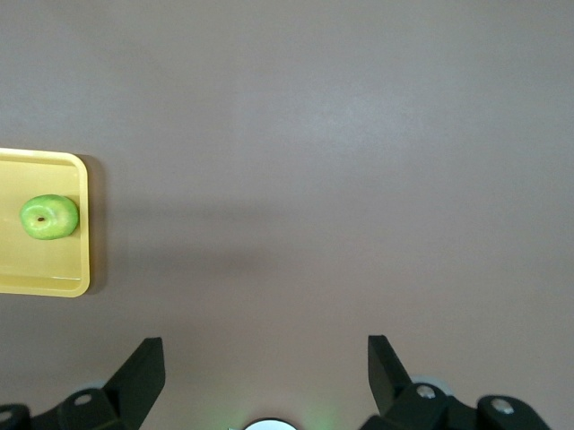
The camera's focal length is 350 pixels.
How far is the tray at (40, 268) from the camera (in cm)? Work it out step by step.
True span ≈ 26.1 cm
Edge pixels: (44, 151), (44, 295)
Apparent span = 295 - 151 = 144 px
Depth = focal length * true span / apparent span = 350 * 26.1 / 144 = 63.4 cm
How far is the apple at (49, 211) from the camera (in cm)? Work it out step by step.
True span ≈ 7.5 cm
Edge pixels: (49, 194), (49, 239)
Apparent span = 239 - 194 = 45 px
Depth = focal length * true span / apparent span = 350 * 7.5 / 45 = 58.3 cm
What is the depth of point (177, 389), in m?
0.70
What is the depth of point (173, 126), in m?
0.61
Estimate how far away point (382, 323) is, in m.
0.67
